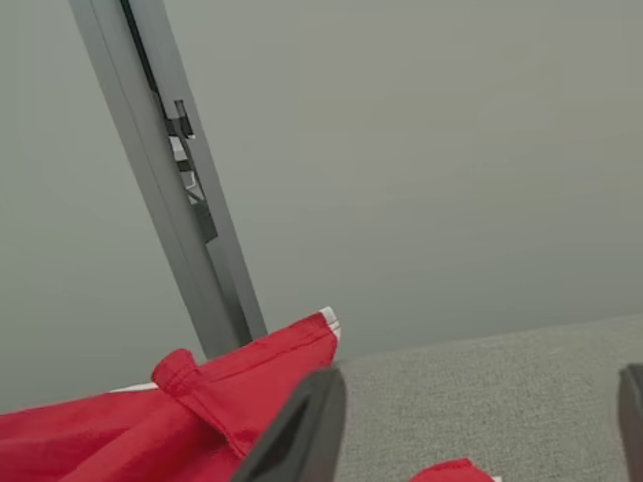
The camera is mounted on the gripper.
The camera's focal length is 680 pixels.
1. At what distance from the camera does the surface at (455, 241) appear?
0.667 m
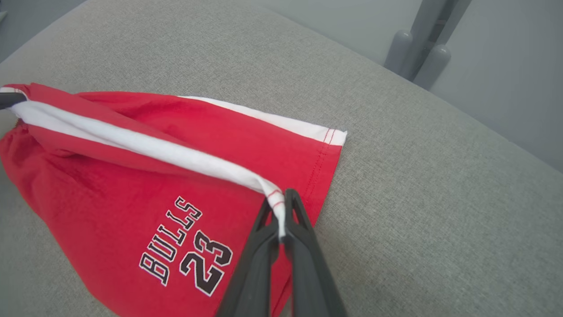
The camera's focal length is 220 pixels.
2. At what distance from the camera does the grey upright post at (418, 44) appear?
0.452 m
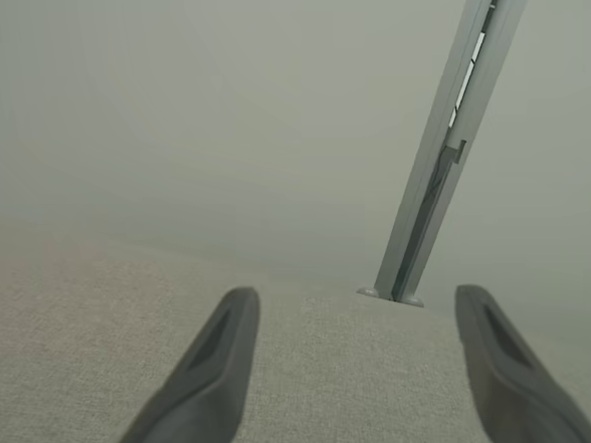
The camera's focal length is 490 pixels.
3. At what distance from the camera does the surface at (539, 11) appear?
0.627 m
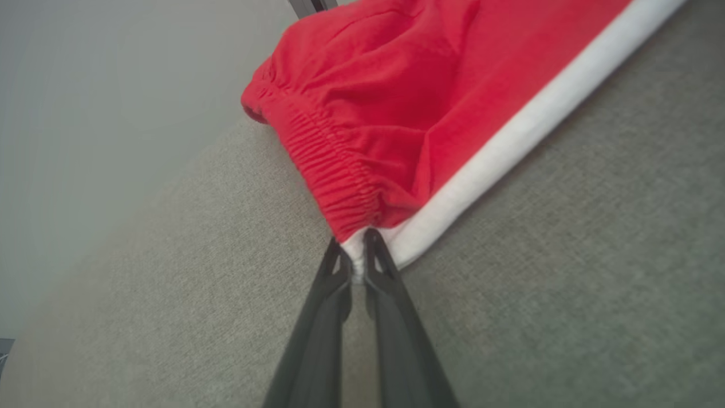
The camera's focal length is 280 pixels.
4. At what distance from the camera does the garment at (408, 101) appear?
0.136 m
